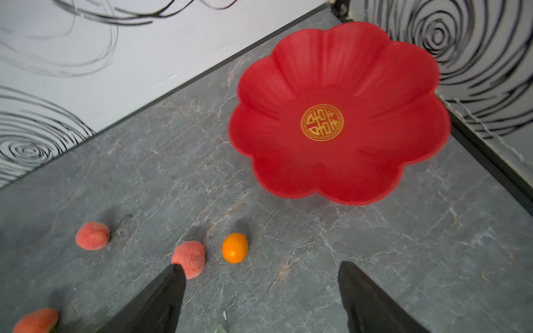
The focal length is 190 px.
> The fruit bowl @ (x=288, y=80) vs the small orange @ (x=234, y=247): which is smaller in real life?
the small orange
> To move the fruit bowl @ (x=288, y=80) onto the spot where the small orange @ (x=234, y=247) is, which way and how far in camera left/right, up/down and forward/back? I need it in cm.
left: 7.5 centimetres, then down: 22.1 centimetres, then back: 8.2 centimetres
